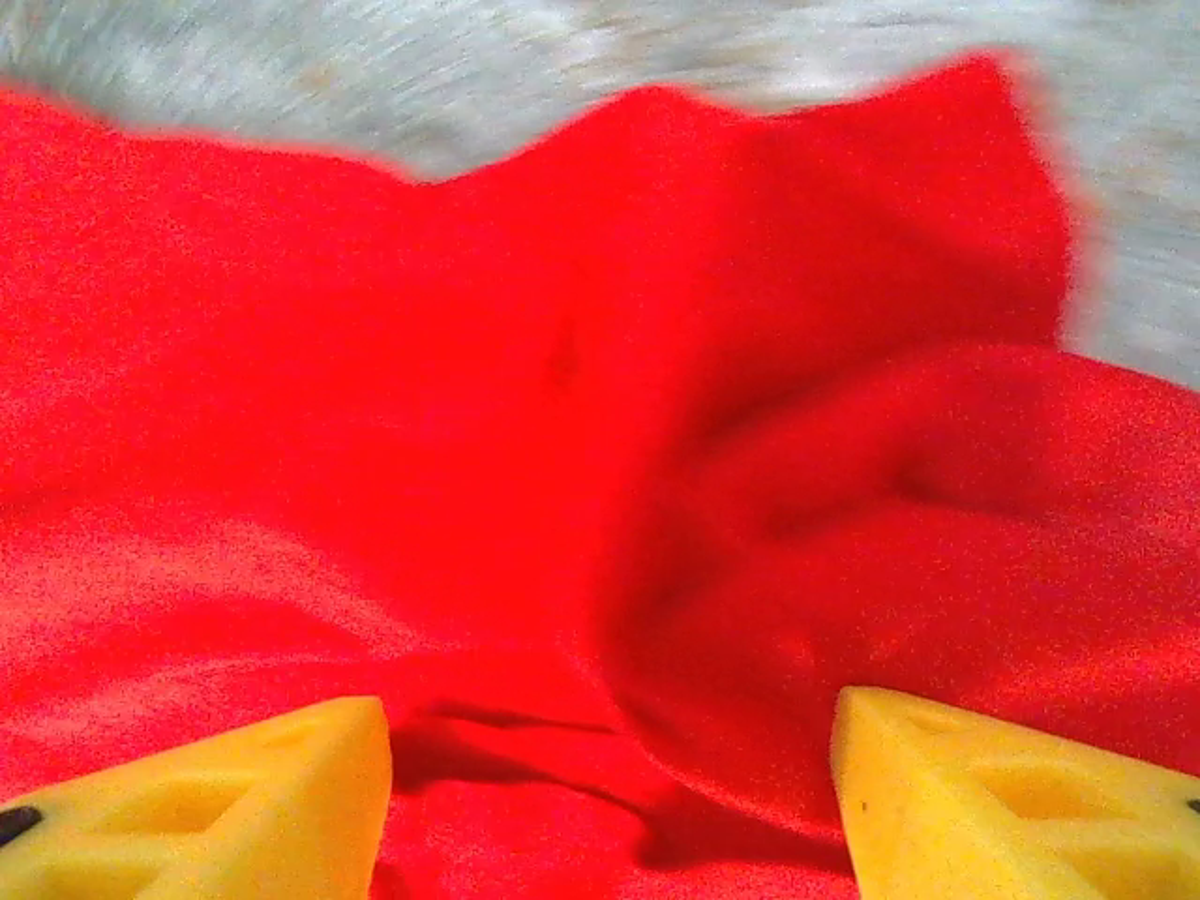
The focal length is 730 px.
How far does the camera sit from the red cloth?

14.0 cm.

